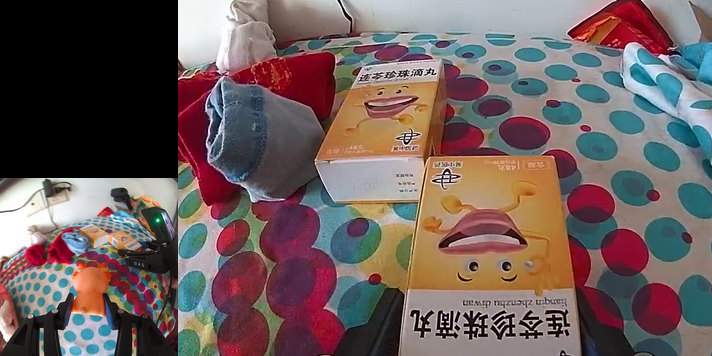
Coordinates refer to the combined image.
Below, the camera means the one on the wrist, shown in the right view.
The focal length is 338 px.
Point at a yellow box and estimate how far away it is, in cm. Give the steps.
Location: (491, 271)
Endpoints: (409, 272), (572, 272)
Span in the image = 572 - 409 = 163 px
Real span ~ 5.0 cm
Depth = focal length * real span / span in the image = 338 * 5.0 / 163 = 10.4 cm
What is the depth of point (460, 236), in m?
0.108
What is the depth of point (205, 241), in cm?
14.0
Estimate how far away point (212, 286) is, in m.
0.123
